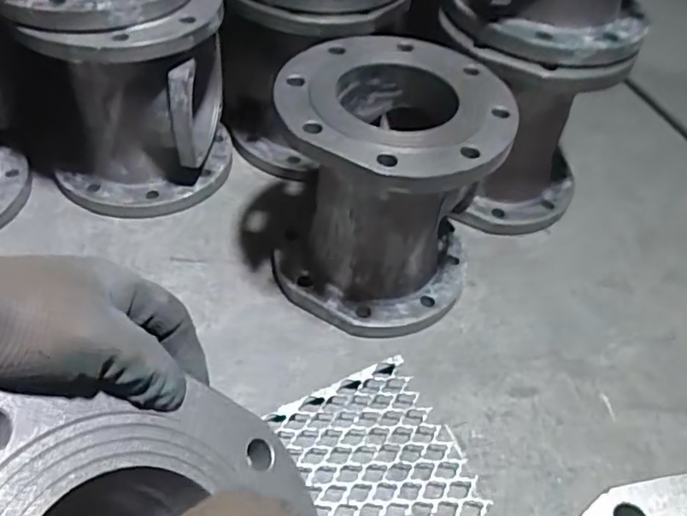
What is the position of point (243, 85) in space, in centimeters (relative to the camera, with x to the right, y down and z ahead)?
(-14.3, -24.9, 88.2)

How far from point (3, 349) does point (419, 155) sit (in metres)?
0.390

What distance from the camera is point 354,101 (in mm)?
687

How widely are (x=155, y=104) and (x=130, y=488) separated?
50.5 cm

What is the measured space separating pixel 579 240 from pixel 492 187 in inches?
5.49

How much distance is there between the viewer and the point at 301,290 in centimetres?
72.9

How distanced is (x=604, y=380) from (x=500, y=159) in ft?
0.989

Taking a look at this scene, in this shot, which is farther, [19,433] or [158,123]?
[158,123]

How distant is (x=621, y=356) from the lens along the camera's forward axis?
722mm

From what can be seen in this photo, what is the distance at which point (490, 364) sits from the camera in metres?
0.707

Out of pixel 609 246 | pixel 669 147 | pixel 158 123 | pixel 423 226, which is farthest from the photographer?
pixel 669 147

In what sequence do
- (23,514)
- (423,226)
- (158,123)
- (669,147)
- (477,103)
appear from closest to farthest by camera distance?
(23,514)
(477,103)
(423,226)
(158,123)
(669,147)

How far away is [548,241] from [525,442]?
0.312 m

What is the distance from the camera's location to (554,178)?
924mm

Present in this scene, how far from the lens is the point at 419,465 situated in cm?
60.9

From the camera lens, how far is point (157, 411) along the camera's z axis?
32.4cm

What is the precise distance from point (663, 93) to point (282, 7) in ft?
2.238

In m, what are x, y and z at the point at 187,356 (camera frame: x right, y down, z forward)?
(-0.091, 0.057, 0.356)

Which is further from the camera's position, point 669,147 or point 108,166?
point 669,147

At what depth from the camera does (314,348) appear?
2.305 ft

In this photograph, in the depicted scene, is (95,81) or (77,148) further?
(77,148)

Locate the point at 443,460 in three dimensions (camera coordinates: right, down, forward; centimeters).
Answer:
(10.0, 20.3, 61.3)

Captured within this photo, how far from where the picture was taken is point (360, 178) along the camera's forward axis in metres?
0.605
